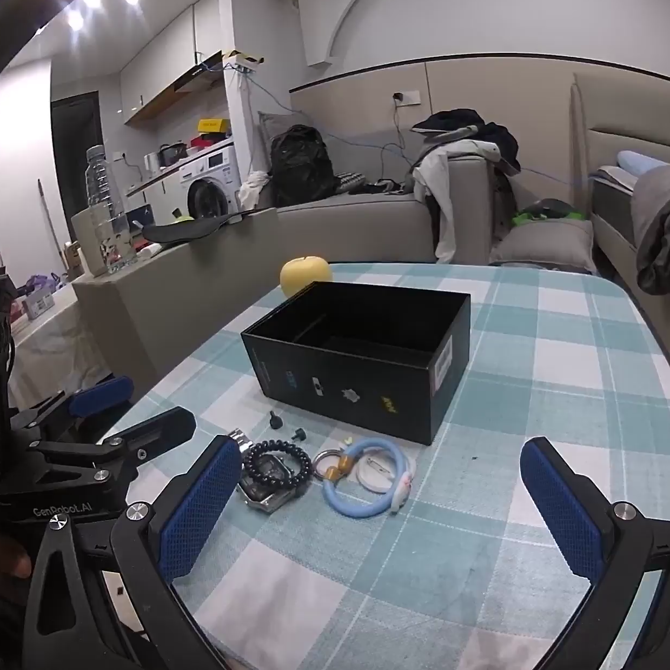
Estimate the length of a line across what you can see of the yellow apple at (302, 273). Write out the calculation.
Actual size ≈ 7.2 cm
Edges: (280, 283), (328, 263)
Size in the image = √((328 - 280)² + (283 - 263)²) = 52 px
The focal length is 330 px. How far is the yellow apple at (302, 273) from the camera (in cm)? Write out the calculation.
Distance = focal length · actual size / size in the image = 330 · 7.2 / 52 = 45.7 cm
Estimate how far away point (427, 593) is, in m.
0.145
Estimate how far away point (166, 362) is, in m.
0.431
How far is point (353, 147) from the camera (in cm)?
176.1
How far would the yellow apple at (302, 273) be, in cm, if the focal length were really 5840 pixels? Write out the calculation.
Distance = focal length · actual size / size in the image = 5840 · 7.2 / 52 = 808.6 cm
